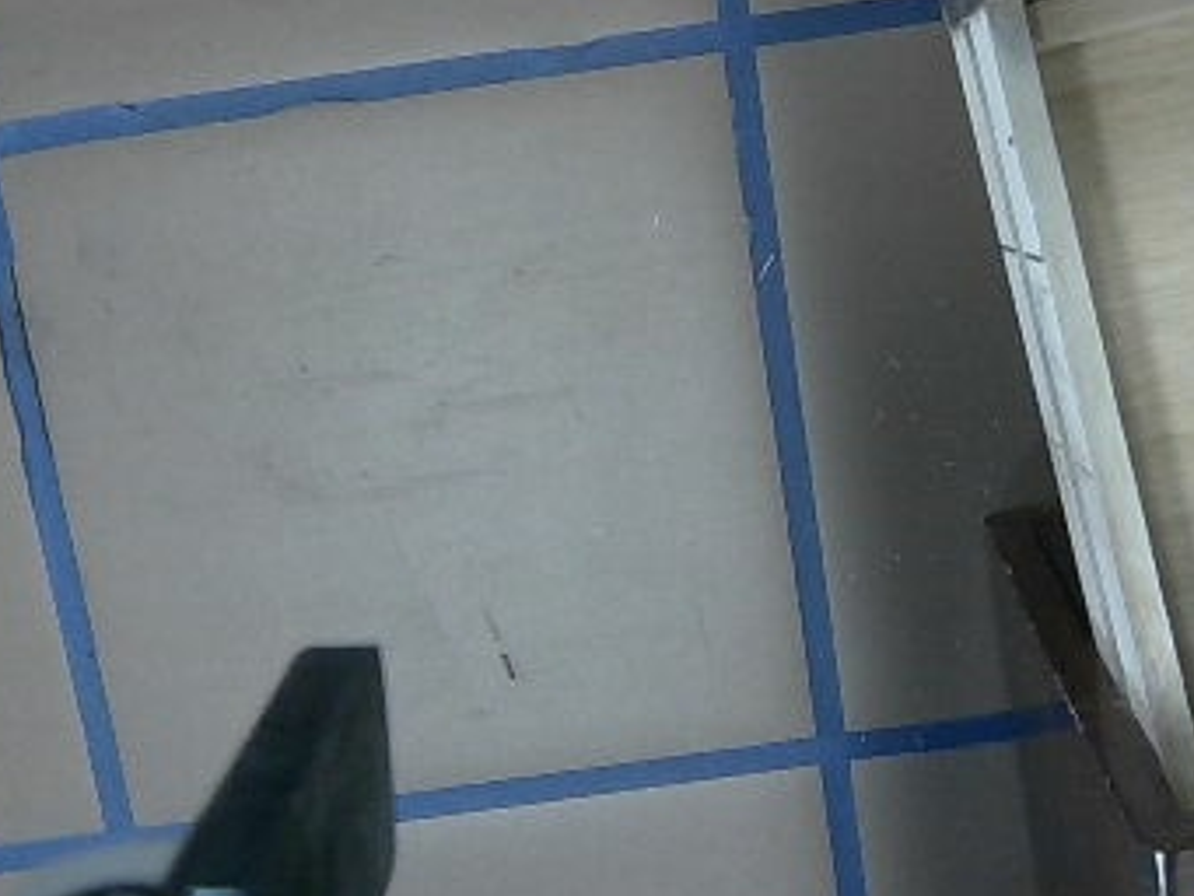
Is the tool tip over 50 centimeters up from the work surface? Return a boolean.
false
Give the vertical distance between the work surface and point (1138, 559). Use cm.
13.8
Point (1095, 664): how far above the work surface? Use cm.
12.0
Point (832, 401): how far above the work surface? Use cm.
0.0
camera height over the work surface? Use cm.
51.0
